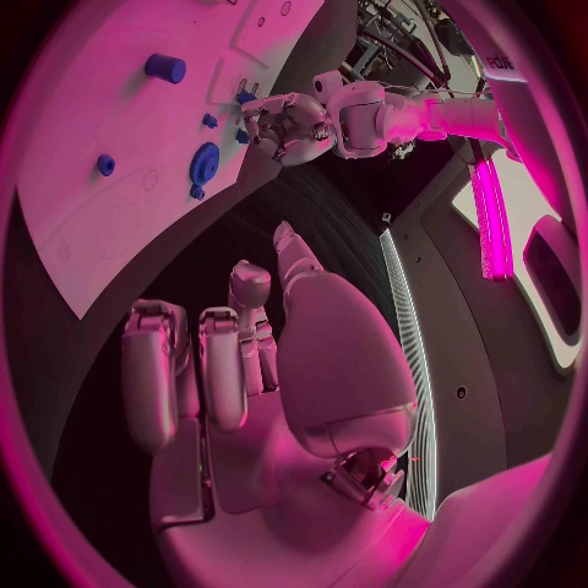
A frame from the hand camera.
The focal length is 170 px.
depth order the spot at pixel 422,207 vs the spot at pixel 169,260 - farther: the spot at pixel 422,207
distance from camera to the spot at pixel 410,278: 5.4 ft
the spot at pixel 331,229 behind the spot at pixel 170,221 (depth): 4.2 ft
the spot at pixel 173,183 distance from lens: 0.6 ft
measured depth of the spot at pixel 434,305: 4.1 ft
